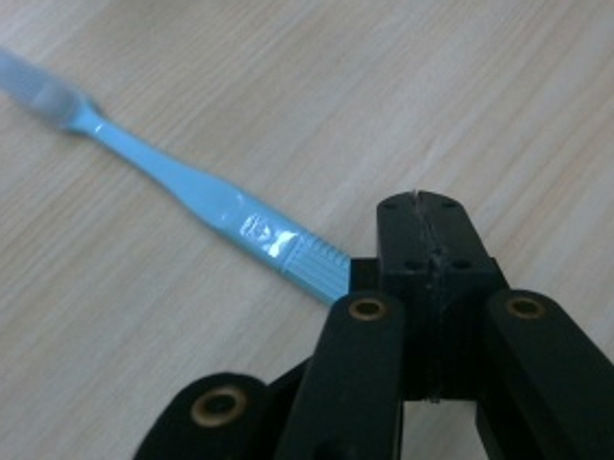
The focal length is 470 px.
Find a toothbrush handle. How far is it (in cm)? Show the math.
Pixel: (244, 221)
Edges: (207, 222), (232, 183)
Span in pixels = √((232 − 207)² + (222 − 183)²) = 46 px
Physical span ≈ 1.2 cm
Depth = focal length × physical span / span in pixels = 470 × 1.2 / 46 = 12.3 cm
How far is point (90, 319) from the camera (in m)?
0.116
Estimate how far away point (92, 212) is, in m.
0.125
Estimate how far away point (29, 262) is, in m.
0.121
